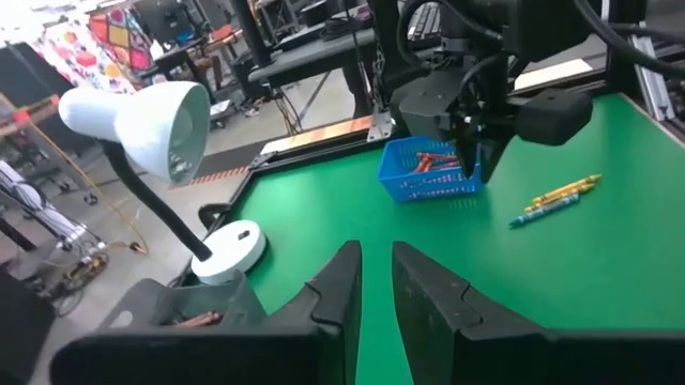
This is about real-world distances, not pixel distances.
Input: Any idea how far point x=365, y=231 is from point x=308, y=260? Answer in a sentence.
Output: Point x=365, y=231 and point x=308, y=260 are 9.5 cm apart.
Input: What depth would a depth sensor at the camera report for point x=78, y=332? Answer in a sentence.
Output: Along the camera's viewing axis, point x=78, y=332 is 209.7 cm out.
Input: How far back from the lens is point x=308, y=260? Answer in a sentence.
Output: Judging by eye, point x=308, y=260 is 51.7 cm from the camera.
